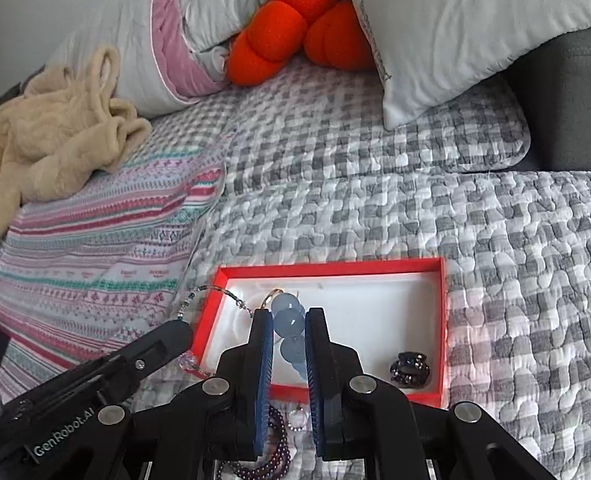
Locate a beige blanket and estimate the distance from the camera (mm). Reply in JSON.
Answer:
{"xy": [62, 135], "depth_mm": 809}

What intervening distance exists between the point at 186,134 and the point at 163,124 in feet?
0.569

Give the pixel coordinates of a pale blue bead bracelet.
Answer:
(290, 321)

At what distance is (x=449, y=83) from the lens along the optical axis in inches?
13.18

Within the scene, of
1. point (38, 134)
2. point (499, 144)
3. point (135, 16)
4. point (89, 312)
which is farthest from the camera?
point (38, 134)

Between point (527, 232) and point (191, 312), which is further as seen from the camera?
point (191, 312)

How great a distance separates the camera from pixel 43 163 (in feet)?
2.655

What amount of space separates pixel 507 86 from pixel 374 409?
0.498m

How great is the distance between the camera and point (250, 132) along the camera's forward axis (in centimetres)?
55.8

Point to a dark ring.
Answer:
(408, 369)

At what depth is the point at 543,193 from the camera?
0.261 m

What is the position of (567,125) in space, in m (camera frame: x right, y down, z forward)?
(0.280, -0.115, 0.253)

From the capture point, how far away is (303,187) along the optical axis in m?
0.404

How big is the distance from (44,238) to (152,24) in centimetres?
66.2

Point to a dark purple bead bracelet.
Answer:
(270, 463)

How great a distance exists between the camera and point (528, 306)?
0.214 meters

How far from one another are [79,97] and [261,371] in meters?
0.981

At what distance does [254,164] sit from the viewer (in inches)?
19.52

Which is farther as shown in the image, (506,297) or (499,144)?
(499,144)

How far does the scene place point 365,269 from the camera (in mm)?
238

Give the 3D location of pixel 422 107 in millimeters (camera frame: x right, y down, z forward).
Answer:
(161, -166, 386)
